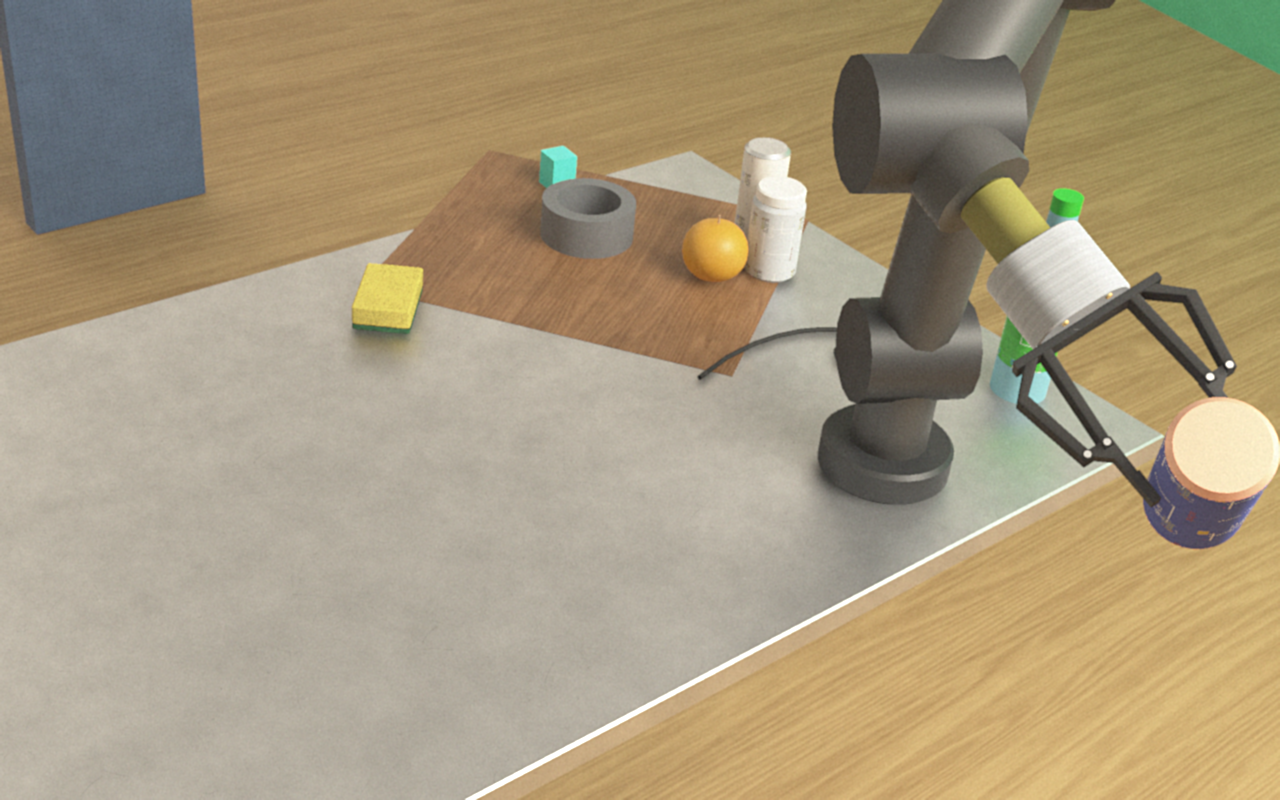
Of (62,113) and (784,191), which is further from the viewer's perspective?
(62,113)

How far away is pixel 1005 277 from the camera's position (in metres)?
1.069

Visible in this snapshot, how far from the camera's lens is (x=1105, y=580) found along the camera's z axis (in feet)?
9.100

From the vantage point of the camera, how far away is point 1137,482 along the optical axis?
1.023 meters

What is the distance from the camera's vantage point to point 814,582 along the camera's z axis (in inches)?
56.08

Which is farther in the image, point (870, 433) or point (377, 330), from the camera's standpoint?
point (377, 330)

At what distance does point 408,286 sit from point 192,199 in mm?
2060

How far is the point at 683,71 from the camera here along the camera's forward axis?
4.458 meters

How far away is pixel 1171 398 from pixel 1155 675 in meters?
0.861

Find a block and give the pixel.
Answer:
(557, 165)

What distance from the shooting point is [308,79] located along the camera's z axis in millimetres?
4200

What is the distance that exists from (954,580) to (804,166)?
5.153 feet

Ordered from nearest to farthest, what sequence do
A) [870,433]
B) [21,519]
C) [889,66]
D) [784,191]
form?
1. [889,66]
2. [21,519]
3. [870,433]
4. [784,191]

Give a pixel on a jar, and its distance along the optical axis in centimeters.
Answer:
(775, 229), 181.2 centimeters

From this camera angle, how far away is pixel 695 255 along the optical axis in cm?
181.1

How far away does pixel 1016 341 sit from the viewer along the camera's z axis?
1.658 metres

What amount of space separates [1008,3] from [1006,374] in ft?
2.004

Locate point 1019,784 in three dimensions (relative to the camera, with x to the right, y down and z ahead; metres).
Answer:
(0.559, 0.566, 2.365)

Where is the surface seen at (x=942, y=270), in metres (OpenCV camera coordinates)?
(0.261, -0.112, 1.385)
